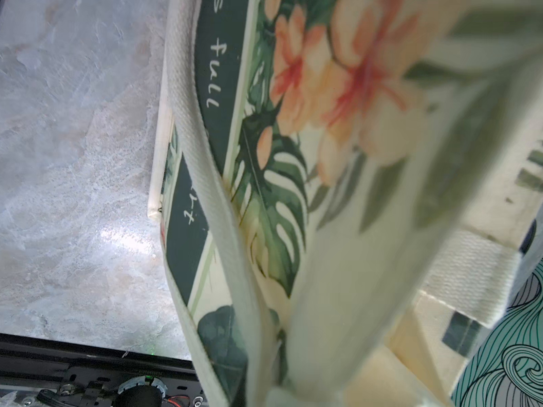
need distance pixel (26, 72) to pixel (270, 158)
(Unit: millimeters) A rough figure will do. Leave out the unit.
275
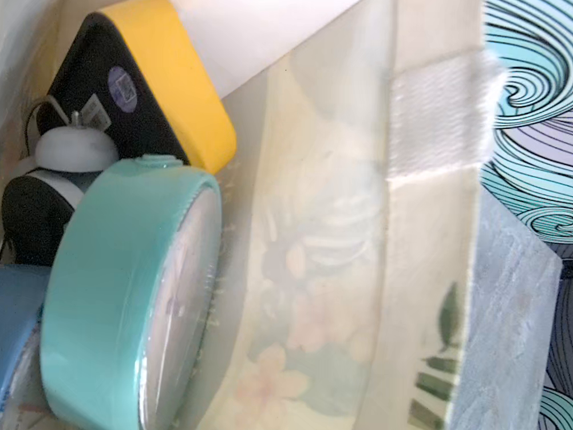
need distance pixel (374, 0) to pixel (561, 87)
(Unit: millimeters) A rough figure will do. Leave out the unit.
485
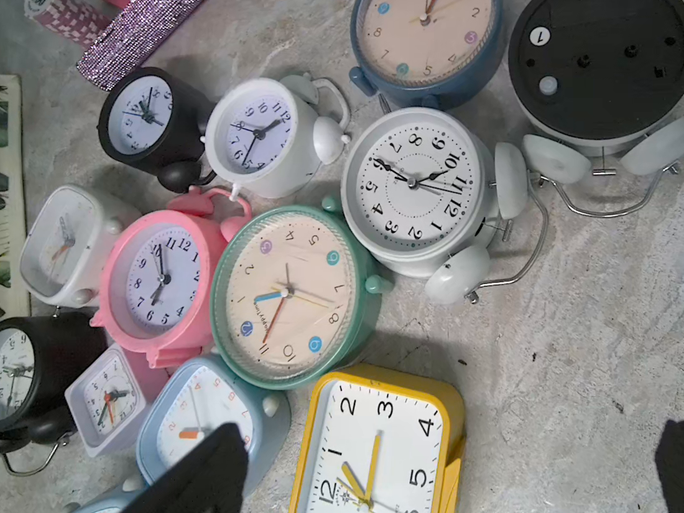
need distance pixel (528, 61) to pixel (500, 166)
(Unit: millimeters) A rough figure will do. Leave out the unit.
77
